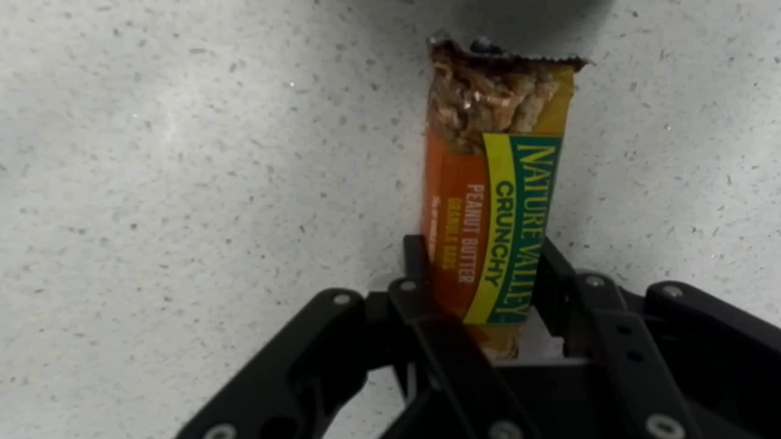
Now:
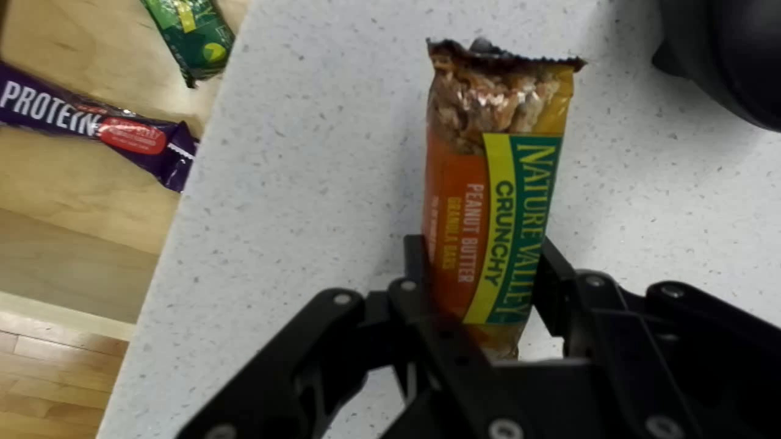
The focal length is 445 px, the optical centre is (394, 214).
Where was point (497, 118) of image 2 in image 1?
moved
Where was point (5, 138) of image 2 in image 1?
out of view
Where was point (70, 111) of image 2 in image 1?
out of view
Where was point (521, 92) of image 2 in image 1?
moved
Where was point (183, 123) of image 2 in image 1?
out of view
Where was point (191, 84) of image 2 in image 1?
out of view
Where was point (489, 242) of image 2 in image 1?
moved
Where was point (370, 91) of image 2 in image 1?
out of view
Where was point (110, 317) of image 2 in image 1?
out of view
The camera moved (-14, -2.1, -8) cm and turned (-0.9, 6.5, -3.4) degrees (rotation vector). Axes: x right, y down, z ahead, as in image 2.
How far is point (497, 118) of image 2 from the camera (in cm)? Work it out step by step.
In image 1: it moved, so can't triangulate
Depth ≈ 12.2 cm
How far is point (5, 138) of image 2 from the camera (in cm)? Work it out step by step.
In image 1: out of view, so can't triangulate
Depth ≈ 30.3 cm
